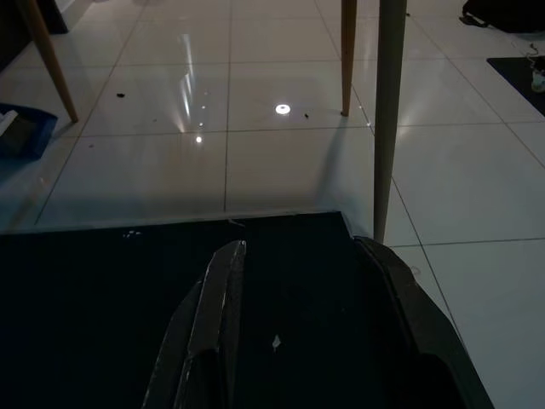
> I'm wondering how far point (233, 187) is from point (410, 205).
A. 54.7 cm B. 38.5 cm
A.
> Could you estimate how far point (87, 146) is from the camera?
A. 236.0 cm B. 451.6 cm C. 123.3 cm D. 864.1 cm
C.
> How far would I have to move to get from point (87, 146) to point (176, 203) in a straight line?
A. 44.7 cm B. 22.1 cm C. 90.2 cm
A.
